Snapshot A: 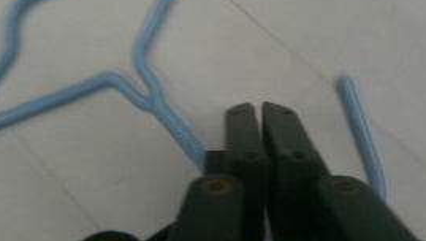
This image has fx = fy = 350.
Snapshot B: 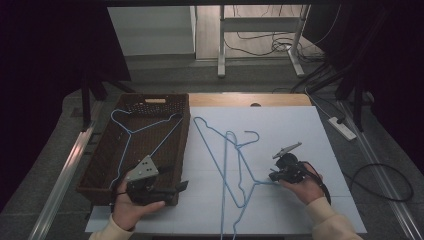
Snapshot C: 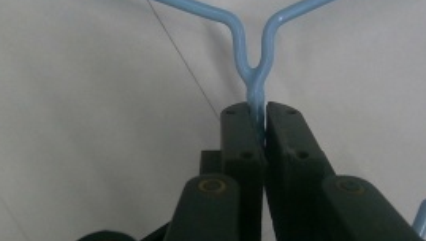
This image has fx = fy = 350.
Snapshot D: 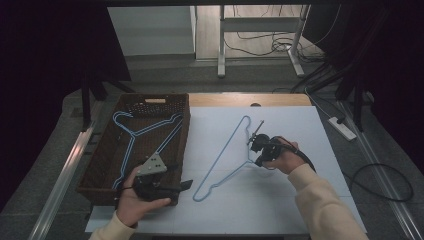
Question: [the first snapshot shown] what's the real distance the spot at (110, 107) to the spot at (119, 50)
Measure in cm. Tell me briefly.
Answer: About 2.2 centimetres, straight-line.

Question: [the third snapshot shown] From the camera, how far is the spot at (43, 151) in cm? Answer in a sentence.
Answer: I'd say 13.8 centimetres.

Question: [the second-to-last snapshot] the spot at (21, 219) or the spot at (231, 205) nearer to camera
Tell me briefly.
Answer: Closer: the spot at (231, 205)

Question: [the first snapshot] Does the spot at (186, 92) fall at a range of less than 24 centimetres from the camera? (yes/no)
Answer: Yes

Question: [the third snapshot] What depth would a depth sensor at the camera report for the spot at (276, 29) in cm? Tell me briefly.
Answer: About 12.6 centimetres from the camera.

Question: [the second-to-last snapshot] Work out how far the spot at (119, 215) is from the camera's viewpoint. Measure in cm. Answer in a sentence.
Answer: It's 14.0 centimetres away.

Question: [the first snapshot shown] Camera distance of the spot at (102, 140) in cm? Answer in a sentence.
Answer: It's 12.6 centimetres away.

